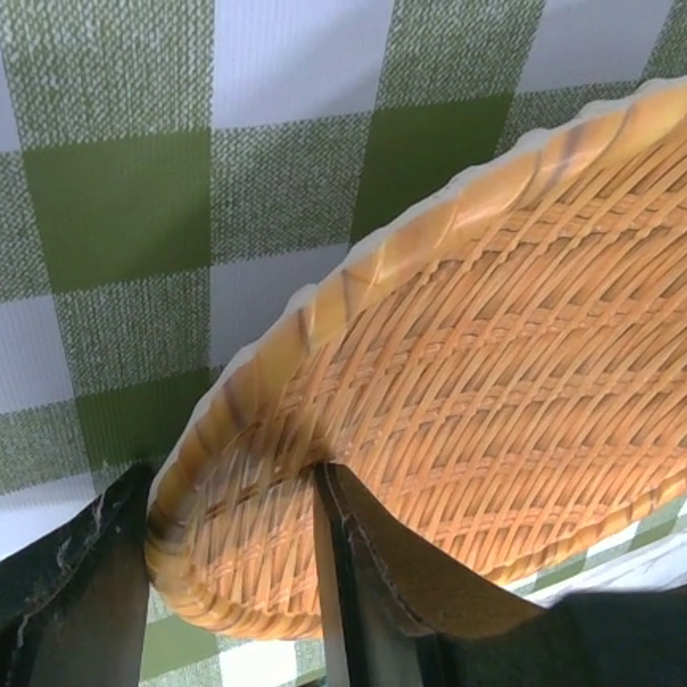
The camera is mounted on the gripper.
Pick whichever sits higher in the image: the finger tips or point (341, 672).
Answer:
The finger tips.
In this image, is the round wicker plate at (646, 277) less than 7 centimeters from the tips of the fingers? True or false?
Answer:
False.
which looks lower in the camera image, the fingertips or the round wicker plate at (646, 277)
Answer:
The fingertips.
